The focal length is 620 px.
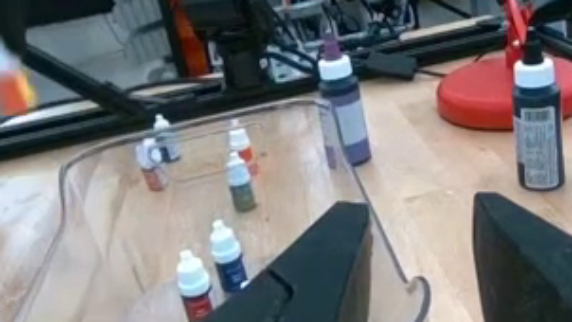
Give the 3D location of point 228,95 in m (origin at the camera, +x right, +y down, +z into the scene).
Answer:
(-0.068, -0.081, 0.756)

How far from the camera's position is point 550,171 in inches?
16.99

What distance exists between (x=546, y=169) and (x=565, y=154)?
64mm

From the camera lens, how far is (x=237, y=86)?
759mm

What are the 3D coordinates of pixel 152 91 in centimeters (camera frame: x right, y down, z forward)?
(-17.4, -9.4, 83.9)

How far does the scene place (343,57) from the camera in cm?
52.4

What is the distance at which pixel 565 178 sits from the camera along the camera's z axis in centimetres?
44.8

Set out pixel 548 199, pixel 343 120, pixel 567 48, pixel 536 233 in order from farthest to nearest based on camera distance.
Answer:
pixel 567 48 > pixel 343 120 > pixel 548 199 > pixel 536 233

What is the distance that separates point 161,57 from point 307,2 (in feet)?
3.087

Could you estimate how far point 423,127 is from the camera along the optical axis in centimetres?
59.2

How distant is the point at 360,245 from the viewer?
8.2 cm

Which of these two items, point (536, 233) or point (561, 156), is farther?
point (561, 156)

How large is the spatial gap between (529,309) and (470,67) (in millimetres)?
595

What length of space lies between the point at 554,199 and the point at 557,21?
41.3 centimetres

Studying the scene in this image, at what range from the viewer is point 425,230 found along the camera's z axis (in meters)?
0.432

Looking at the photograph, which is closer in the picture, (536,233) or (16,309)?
(536,233)

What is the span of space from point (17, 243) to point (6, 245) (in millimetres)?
10

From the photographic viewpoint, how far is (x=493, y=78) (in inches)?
23.37

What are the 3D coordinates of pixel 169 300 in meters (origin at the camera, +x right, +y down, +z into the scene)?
(-0.076, 0.092, 0.434)

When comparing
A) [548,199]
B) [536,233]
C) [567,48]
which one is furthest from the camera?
[567,48]

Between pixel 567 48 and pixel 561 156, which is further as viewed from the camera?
pixel 567 48

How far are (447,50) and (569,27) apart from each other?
16.0cm

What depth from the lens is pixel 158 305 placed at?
16.94 inches
